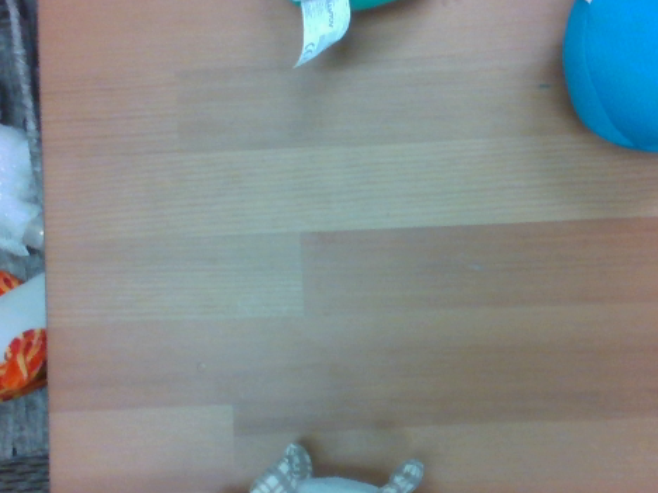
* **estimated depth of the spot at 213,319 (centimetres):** 43
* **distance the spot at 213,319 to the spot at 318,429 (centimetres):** 8
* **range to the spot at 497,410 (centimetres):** 42
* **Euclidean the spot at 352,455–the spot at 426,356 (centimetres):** 6
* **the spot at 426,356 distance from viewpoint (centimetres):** 42
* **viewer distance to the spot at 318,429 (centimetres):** 43
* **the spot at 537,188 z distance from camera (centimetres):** 43
